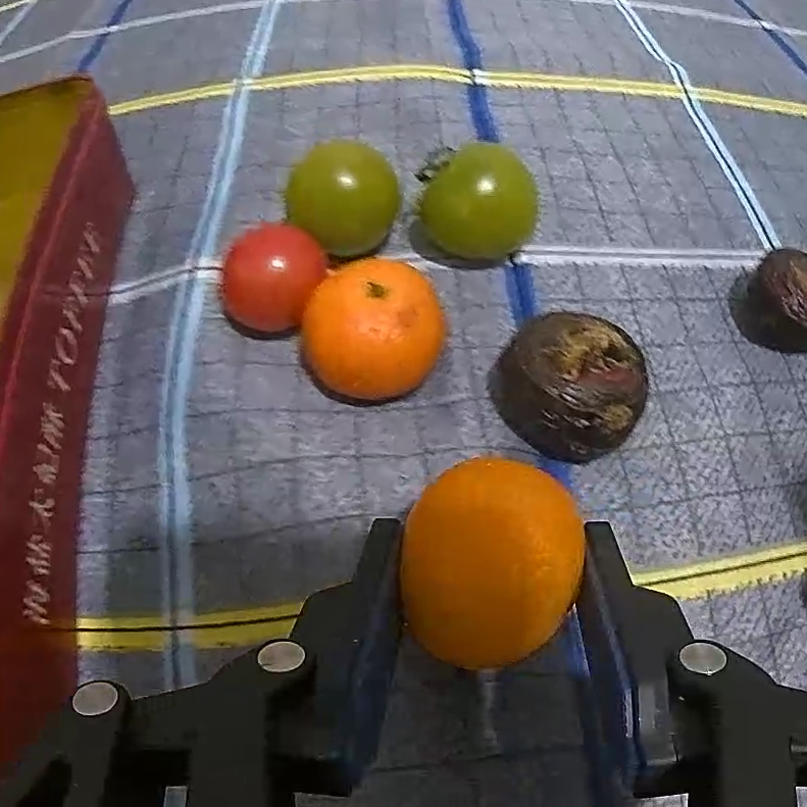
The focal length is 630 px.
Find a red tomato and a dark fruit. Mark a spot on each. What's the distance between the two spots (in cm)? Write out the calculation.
Red tomato: at (272, 266), depth ~ 15.9 cm
Dark fruit: at (567, 381), depth ~ 15.1 cm
Offset in the image plane ~ 8.2 cm
Depth offset = 15.9 - 15.1 = 0.8 cm
Distance = sqrt(offset in the image plane**2 + depth offset**2) = sqrt(8.2**2 + 0.8**2) = 8.2 cm
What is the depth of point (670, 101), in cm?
26.6
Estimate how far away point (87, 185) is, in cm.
16.0
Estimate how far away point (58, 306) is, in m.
0.14
